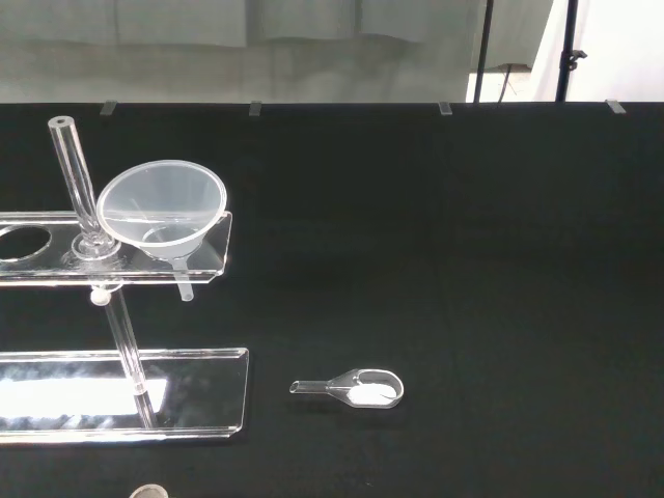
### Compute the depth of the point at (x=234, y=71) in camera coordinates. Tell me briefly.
From where the picture was taken, the point at (x=234, y=71) is about 120.8 cm away.

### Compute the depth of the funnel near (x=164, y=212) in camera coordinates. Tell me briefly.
From where the picture was taken, the funnel near (x=164, y=212) is about 49.0 cm away.

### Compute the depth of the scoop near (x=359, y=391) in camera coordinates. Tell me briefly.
From where the picture was taken, the scoop near (x=359, y=391) is about 59.5 cm away.

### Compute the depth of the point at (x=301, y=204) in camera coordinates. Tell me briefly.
From where the picture was taken, the point at (x=301, y=204) is about 83.1 cm away.

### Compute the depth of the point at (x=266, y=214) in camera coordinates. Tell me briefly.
From where the picture was taken, the point at (x=266, y=214) is about 81.4 cm away.

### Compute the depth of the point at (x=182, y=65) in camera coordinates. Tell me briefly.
From where the picture was taken, the point at (x=182, y=65) is about 119.4 cm away.

